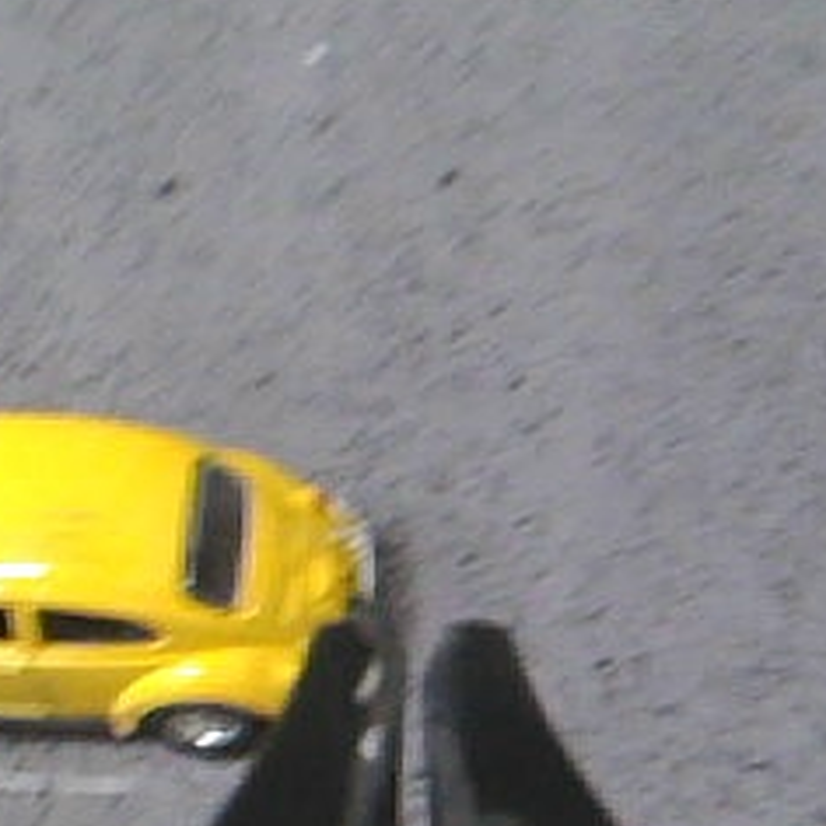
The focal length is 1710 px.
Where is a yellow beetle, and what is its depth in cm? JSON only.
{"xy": [134, 575], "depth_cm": 25.6}
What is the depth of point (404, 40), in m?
0.388
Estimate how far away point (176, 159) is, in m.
0.362
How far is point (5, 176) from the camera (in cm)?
35.9
